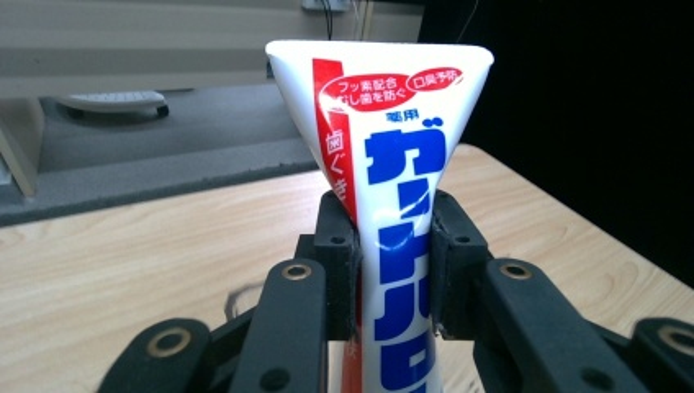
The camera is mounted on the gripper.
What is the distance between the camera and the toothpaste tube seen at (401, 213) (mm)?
85

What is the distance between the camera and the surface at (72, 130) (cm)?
141.8

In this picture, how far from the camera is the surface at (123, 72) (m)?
1.039

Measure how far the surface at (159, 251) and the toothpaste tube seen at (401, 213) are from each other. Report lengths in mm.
249

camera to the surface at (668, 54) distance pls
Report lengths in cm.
67.7

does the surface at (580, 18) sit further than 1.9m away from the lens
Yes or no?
no

